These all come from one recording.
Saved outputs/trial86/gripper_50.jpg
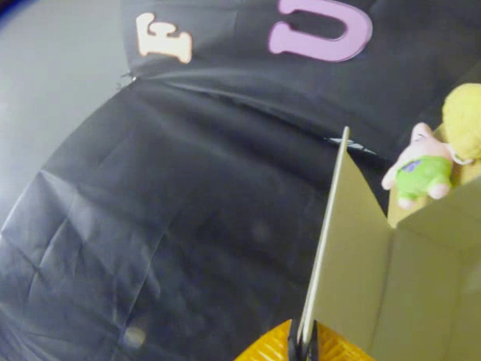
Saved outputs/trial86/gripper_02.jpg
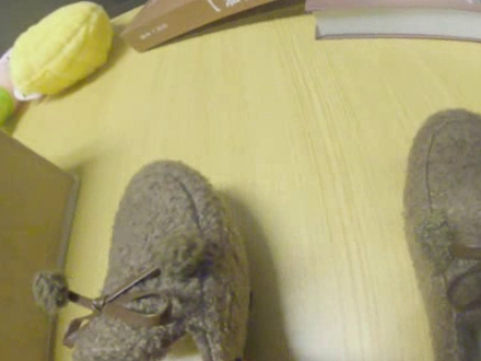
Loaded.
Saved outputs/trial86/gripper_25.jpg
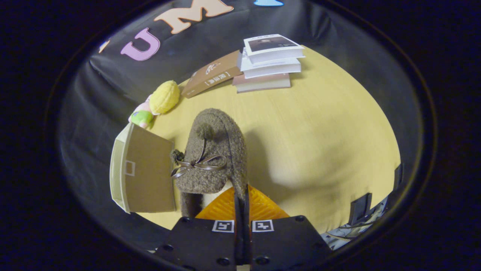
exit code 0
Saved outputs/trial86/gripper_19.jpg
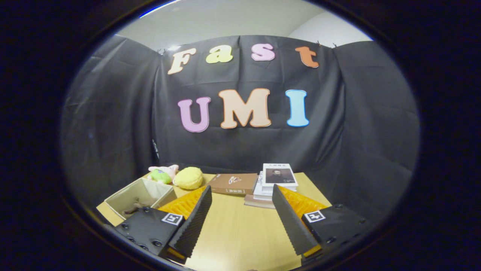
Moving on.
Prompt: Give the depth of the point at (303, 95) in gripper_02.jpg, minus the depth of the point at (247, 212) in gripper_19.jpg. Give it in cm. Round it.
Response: -16 centimeters

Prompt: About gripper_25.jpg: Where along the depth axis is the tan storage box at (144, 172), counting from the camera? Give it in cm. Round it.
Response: Around 24 centimeters

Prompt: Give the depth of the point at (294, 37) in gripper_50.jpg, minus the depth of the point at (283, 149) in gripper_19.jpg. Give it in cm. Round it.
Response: -18 centimeters

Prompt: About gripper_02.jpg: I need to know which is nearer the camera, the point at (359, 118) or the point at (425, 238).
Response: The point at (425, 238)

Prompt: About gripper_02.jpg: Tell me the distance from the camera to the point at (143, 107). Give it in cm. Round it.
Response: Around 37 centimeters

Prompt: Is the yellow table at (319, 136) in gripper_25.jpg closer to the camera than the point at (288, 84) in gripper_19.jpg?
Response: Yes

